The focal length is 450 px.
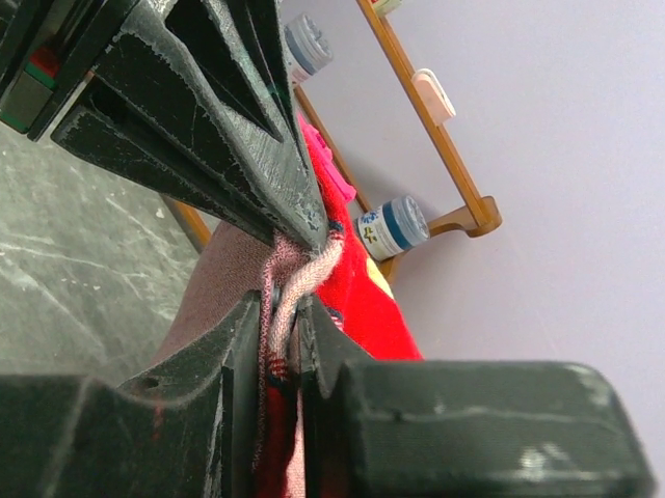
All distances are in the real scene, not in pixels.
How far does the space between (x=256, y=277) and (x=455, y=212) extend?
19.37 inches

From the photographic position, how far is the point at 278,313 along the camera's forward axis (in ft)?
0.420

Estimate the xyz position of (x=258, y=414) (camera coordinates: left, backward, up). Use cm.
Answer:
(1.8, -11.0, -4.1)

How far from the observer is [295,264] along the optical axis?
5.40 inches

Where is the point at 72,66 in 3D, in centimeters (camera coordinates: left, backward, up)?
(5.5, -9.1, 3.9)

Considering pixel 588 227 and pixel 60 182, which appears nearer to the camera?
pixel 60 182

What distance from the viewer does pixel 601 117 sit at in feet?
1.904

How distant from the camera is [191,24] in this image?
10.4 centimetres

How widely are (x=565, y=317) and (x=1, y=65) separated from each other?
64.0cm

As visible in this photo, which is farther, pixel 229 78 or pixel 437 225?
pixel 437 225

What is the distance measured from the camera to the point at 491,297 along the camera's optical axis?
0.634 metres

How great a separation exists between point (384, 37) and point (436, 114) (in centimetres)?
10.6

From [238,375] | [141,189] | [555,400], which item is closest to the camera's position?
[555,400]

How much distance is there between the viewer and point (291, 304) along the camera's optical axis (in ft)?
0.427

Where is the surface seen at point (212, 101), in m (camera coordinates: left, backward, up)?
(0.027, -0.099, 0.033)

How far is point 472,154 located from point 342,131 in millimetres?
200

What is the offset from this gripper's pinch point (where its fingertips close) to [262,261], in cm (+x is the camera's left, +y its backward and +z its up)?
(0.7, -0.1, 1.4)

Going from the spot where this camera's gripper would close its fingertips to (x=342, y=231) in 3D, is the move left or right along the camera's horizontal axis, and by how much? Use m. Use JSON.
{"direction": "right", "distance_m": 0.020}

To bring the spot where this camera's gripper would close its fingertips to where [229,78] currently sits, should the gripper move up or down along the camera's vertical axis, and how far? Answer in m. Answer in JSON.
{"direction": "up", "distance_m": 0.062}

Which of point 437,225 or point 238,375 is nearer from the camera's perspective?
point 238,375

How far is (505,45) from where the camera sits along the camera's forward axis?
0.620 m

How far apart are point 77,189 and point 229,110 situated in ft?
1.205

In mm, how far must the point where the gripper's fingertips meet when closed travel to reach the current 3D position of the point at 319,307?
24

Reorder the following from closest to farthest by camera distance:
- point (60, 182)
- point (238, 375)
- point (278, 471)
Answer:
point (238, 375), point (278, 471), point (60, 182)

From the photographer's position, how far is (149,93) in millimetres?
95

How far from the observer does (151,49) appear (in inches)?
3.44

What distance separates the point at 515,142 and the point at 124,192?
0.497 metres
